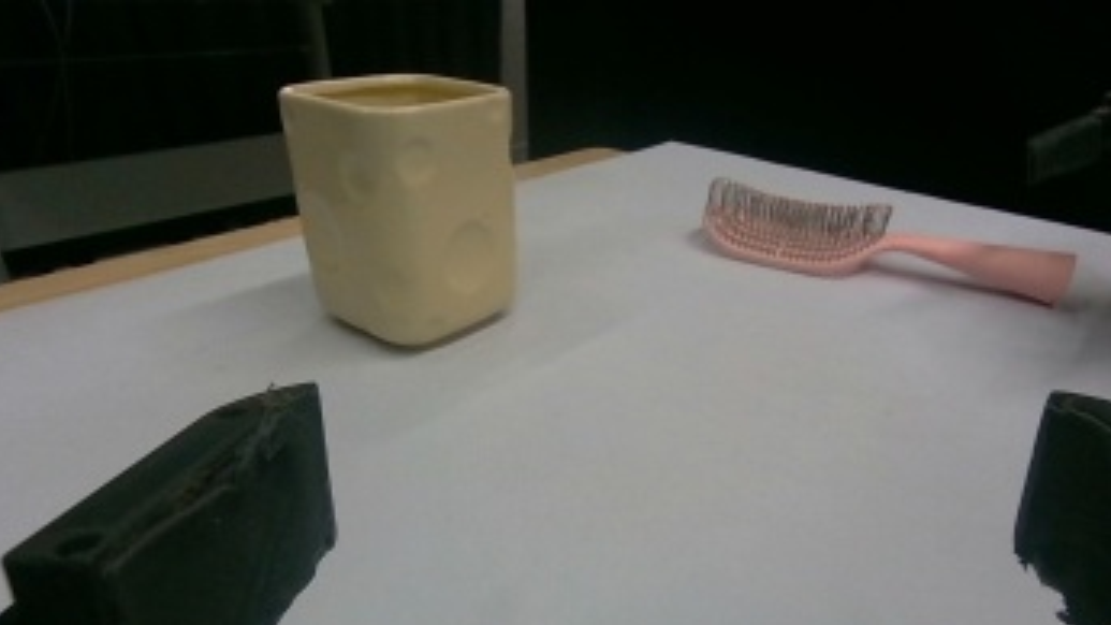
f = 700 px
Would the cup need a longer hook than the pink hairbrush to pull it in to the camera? No.
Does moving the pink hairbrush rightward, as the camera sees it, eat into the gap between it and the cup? No.
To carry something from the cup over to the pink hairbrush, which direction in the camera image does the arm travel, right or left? Right.
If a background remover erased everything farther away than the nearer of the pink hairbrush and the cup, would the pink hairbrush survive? No.
